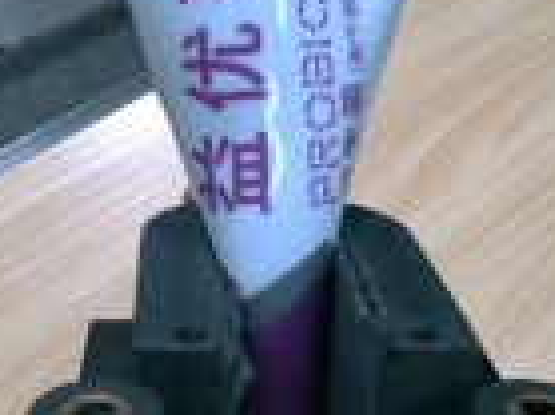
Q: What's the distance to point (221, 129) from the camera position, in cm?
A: 8.8
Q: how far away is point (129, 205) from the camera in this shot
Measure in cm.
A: 36.4
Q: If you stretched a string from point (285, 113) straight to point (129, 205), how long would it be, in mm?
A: 284
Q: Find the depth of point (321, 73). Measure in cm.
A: 8.7
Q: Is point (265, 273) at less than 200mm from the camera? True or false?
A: True
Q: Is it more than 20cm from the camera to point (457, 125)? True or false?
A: True
